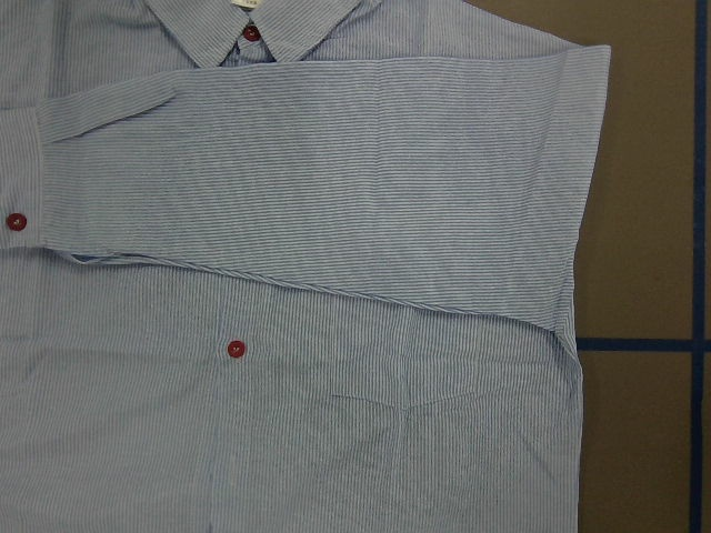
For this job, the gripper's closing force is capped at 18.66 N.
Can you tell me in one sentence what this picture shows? A light blue, finely striped shirt with red buttons lies on a brown surface marked with dark blue lines, with one sleeve folded across its front.
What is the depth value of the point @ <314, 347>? About 15.1 inches
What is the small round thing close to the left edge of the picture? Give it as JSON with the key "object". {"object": "button"}
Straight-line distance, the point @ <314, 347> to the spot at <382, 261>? About 3.2 inches
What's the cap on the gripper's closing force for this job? The closing force is capped at 18.66 N.
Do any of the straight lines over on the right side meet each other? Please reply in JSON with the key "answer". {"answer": "yes"}
